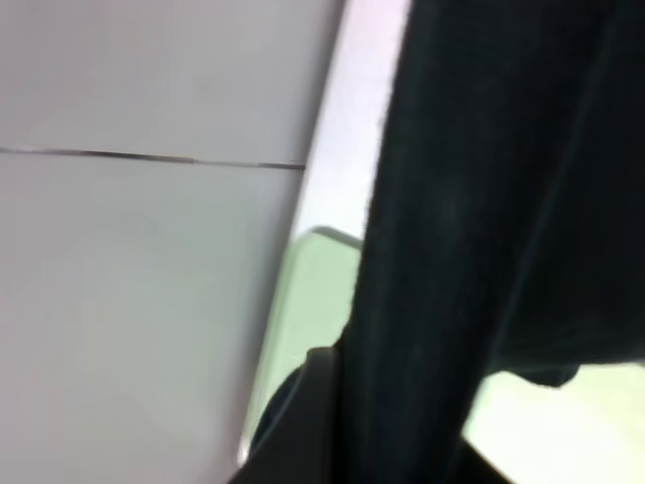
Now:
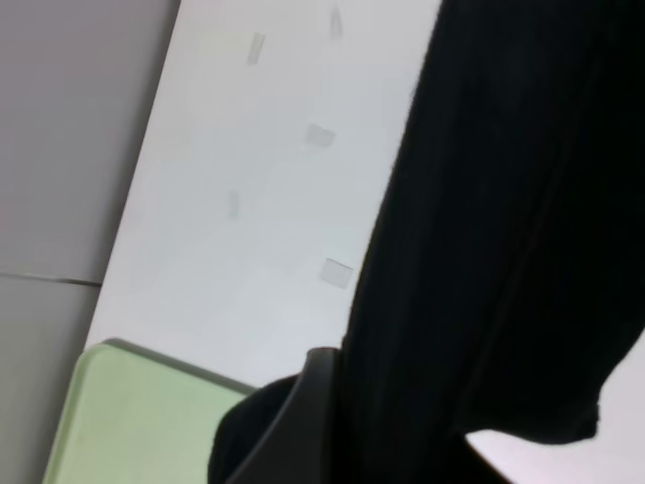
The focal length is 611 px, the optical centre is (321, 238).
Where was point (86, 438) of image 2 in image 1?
[298, 324]
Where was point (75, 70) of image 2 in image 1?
out of view
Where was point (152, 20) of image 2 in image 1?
out of view
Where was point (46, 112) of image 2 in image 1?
out of view
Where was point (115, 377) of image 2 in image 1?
[326, 267]
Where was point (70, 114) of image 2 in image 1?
out of view
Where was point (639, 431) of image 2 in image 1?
out of view
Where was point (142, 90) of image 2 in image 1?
out of view
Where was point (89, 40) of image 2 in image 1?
out of view
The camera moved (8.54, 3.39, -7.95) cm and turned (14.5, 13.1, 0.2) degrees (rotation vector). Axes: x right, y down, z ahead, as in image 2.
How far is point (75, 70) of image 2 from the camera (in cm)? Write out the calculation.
Same point in image 1: out of view, so can't triangulate
Estimated depth ~ 58.9 cm
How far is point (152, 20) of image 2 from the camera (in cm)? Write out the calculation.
Same point in image 1: out of view, so can't triangulate
Estimated depth ~ 64.8 cm
